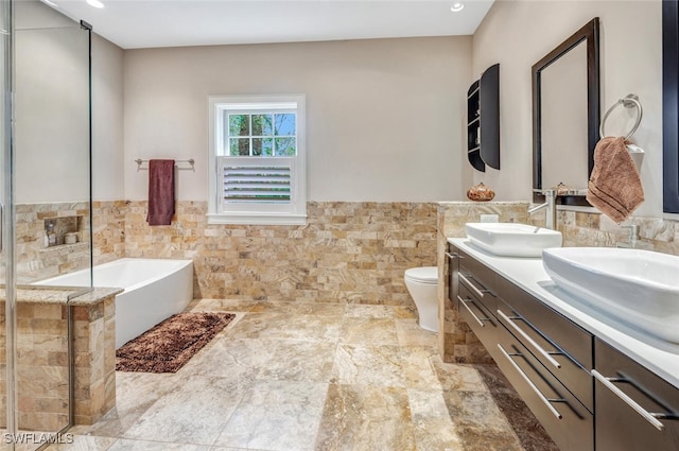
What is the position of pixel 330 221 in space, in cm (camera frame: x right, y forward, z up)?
(-9, 340, 4)

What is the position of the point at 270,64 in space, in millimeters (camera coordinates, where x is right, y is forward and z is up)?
(-728, 3406, 1688)

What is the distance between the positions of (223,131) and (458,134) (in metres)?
2.49

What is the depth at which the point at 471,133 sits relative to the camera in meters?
3.12

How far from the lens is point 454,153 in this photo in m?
3.29

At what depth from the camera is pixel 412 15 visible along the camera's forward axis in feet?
9.40

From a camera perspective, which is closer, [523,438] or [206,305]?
[523,438]

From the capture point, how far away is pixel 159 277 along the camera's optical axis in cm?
288

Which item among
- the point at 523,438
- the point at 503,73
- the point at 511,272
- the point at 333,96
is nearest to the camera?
the point at 511,272

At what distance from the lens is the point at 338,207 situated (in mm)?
3389

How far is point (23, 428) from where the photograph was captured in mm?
1584

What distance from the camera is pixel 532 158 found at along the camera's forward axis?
2.14 meters

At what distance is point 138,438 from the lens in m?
1.52

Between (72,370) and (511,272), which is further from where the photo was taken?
(72,370)

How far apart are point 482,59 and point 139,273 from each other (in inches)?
157

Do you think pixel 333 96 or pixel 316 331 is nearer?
pixel 316 331

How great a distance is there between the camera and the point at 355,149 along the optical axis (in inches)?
132

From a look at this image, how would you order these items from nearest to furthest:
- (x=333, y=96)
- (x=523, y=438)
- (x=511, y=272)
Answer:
(x=511, y=272) → (x=523, y=438) → (x=333, y=96)

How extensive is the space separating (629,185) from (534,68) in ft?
3.98

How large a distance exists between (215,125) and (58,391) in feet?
8.69

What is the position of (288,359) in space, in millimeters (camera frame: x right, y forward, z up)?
(-359, 2271, -933)

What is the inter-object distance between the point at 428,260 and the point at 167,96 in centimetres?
329

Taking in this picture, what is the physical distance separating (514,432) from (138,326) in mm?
2651
